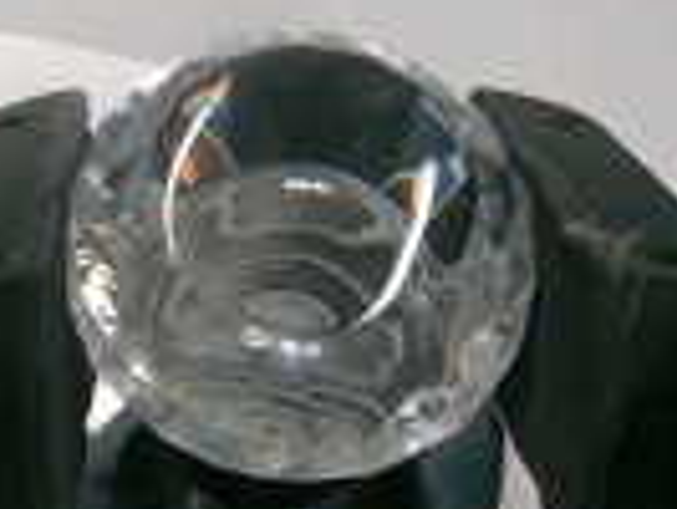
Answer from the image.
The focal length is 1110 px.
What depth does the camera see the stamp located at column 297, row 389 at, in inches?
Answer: 3.3 in
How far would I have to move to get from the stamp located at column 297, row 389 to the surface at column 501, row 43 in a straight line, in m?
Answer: 0.100 m
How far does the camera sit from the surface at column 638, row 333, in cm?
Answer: 7.7 cm
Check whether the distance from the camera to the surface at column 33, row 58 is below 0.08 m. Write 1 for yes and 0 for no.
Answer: 0
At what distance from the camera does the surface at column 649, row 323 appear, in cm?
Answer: 7.7 cm
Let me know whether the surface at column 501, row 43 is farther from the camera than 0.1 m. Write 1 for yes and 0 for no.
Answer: 1
